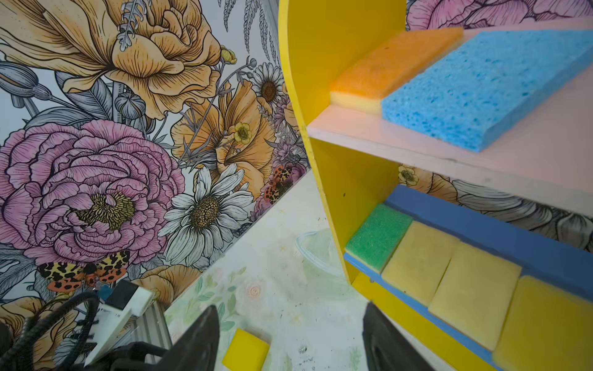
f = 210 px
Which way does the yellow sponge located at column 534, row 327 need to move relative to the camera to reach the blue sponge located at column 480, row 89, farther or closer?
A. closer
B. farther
A

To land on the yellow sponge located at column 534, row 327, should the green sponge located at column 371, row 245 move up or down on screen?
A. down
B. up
A

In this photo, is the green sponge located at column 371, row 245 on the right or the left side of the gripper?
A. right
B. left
A

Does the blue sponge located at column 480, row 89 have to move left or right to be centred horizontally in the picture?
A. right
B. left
B

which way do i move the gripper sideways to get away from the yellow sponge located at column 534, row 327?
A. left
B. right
A

